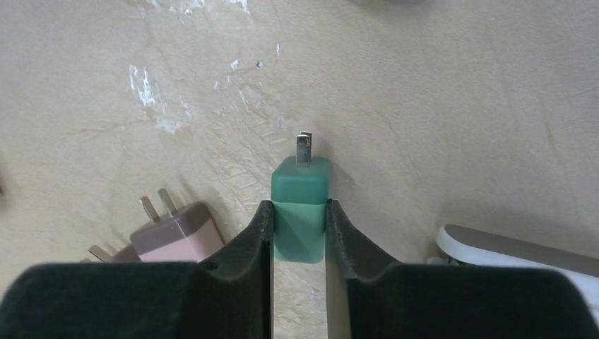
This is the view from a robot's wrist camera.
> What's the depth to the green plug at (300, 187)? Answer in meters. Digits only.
0.132
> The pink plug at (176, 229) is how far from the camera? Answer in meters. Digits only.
0.168
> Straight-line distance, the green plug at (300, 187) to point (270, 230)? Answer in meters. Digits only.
0.029
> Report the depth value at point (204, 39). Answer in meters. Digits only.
0.170
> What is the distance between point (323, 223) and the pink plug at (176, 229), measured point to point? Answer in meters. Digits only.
0.086
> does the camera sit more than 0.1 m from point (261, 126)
Yep
